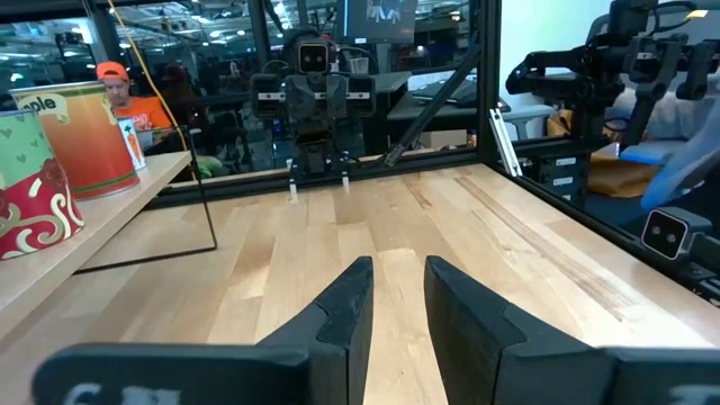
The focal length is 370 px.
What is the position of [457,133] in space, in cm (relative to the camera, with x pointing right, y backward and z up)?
(28.5, -110.2, 22.1)

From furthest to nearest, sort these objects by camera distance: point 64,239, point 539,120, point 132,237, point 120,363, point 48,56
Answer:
1. point 48,56
2. point 539,120
3. point 132,237
4. point 64,239
5. point 120,363

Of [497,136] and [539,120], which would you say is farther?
[539,120]

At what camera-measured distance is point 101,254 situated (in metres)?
0.559

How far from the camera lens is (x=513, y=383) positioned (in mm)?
55

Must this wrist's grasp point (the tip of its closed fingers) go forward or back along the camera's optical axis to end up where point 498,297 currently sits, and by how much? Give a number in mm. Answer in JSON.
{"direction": "back", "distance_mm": 32}

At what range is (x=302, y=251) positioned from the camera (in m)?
0.503

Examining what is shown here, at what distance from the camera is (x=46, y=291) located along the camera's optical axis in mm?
199

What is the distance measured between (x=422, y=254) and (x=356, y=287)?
1.271 feet

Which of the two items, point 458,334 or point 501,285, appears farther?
point 501,285

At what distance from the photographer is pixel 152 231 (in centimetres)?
62.4

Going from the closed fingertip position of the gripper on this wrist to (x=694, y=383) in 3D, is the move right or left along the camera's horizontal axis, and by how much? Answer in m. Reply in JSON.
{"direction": "right", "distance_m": 0.022}

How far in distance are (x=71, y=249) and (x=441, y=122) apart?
988mm

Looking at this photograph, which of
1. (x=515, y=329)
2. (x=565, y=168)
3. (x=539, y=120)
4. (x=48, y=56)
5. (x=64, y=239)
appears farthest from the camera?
(x=48, y=56)

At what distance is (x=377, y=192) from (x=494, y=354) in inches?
24.76

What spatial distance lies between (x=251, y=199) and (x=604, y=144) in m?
0.781

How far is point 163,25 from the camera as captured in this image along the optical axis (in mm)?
2903

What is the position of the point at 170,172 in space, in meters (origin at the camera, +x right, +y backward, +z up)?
(-0.220, -0.413, 0.038)

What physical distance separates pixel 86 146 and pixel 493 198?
542 mm

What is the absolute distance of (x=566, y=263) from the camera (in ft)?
1.341

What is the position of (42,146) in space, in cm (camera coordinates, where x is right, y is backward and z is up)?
(-20.9, -23.4, 3.9)

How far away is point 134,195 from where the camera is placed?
1.080ft

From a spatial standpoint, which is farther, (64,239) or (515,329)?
(64,239)

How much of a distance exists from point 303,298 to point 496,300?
1.147 ft

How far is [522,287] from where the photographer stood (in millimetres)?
378

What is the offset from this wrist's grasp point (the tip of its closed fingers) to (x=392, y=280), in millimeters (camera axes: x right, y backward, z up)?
(23, -307, -66)

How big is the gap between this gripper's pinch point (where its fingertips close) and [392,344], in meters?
0.238
